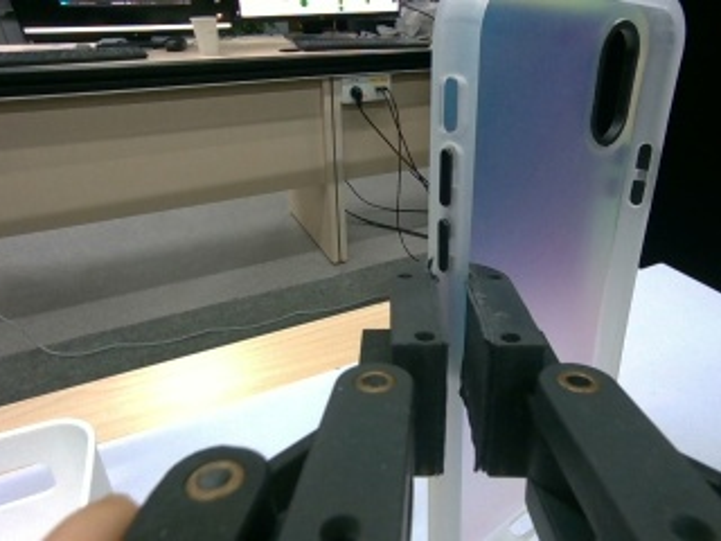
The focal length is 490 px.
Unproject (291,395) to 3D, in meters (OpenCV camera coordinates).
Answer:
(-0.053, 0.098, 0.388)

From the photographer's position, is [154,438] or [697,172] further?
[697,172]

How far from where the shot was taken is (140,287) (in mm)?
1816

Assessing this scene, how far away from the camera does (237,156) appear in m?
1.582

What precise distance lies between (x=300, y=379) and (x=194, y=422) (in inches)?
3.82

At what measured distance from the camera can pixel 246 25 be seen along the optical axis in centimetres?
175.7

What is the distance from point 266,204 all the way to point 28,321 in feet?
3.623

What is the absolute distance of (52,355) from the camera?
1503 mm

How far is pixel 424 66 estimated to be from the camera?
1.178 m

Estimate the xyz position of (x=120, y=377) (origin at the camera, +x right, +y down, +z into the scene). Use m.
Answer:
(-0.212, 0.095, 0.454)

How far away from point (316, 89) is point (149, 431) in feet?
4.578

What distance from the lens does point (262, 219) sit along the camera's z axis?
2.292m

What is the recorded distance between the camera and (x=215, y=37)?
1501 mm

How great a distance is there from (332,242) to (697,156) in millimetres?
1234

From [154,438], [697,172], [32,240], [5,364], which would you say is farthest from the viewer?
[32,240]

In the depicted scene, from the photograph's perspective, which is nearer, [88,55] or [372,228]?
[88,55]

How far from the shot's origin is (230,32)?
1744 millimetres
